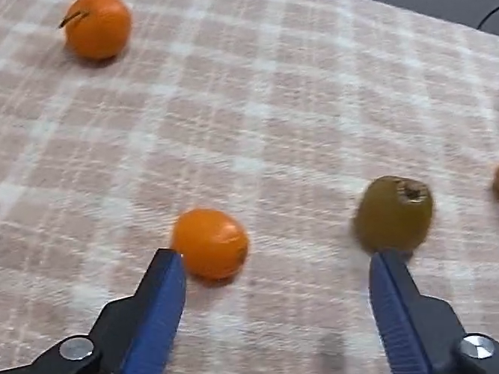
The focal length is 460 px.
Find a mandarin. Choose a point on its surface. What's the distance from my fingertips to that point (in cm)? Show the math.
Where the fingertips would meet: at (279, 261), depth ≈ 13.1 cm
Mandarin: at (210, 233), depth ≈ 15.4 cm
Forward = object depth - fingertip depth = 15.4 - 13.1 = 2.3 cm
Right of the fingertips ≈ -2.4 cm
Down from the fingertips ≈ -0.4 cm
Total distance = √(forward² + right² + down²) = √(2.3² + (-2.4)² + (-0.4)²) = 3.3 cm
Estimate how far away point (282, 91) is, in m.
0.246
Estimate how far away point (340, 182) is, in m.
0.209
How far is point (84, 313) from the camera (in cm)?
13.9
